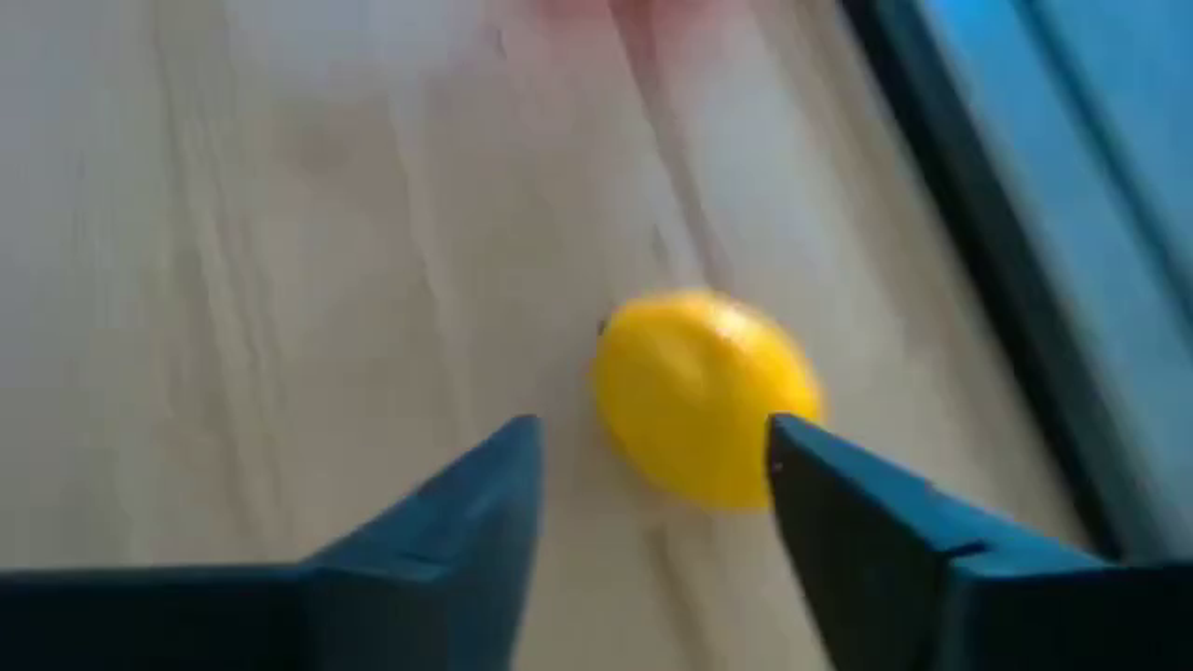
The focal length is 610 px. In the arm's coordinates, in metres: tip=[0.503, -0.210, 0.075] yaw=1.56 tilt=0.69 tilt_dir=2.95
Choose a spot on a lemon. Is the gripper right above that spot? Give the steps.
Lemon: at (707, 396)
Where the gripper would land: (606, 478)
Offset right in the image ~ 0.021 m
Offset up in the image ~ 0.018 m
Image right, in the arm's axes = (cos(yaw), sin(yaw)) = (cos(1.56), sin(1.56)) = (0.011, 1.000)
Image up, in the arm's axes = (-sin(yaw), cos(yaw)) = (-1.000, 0.011)
Move = offset right * image right + offset up * image up = 0.021 * (0.011, 1.000) + 0.018 * (-1.000, 0.011) = (-0.018, 0.021) m
New position = tip + move = (0.503, -0.210) + (-0.018, 0.021) = (0.485, -0.189) m
Length of the move = sqrt((-0.018)**2 + 0.021**2) = 0.028 m
Lined up (within 0.02 m)? 0.028 >= 0.02, so no
